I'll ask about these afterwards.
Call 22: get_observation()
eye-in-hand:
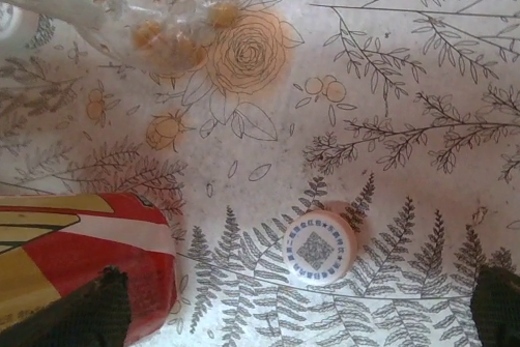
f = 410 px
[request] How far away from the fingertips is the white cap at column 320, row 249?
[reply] 6.6 cm.
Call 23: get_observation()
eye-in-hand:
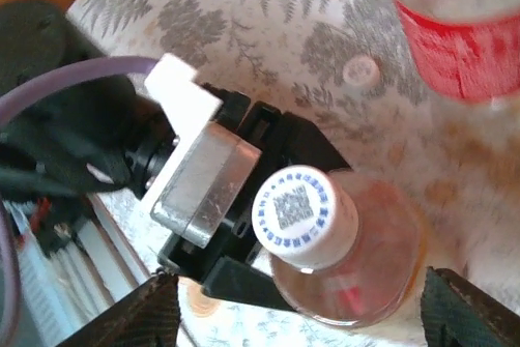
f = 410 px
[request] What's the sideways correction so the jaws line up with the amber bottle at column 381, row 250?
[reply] Right 3.0 cm.
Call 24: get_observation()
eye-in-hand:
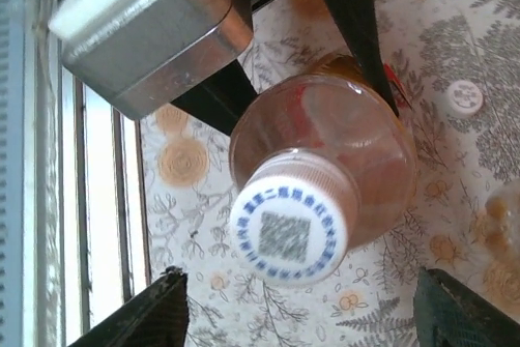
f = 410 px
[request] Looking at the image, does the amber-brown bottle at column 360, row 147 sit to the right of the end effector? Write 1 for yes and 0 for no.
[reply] 1
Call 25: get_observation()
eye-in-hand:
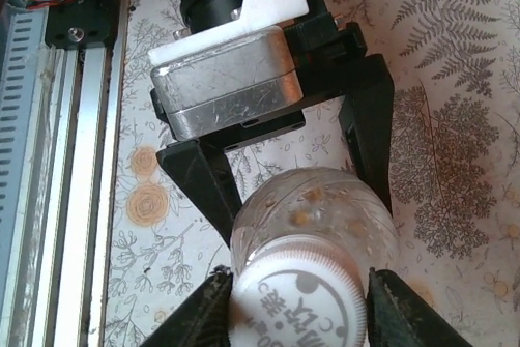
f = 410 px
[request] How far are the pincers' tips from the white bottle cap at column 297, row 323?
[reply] 1.0 cm.
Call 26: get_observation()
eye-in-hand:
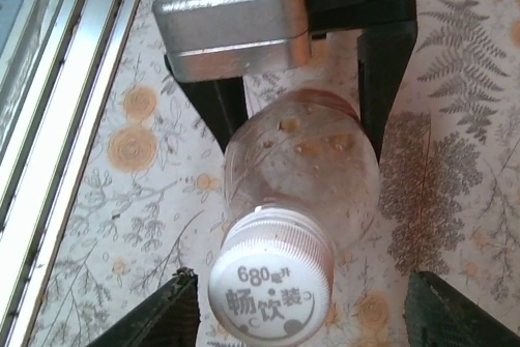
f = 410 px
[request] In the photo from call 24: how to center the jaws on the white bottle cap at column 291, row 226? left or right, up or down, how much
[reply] Left 0.3 cm / up 1.5 cm.
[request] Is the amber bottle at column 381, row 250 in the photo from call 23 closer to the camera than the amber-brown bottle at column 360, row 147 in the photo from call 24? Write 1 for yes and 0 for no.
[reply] 0
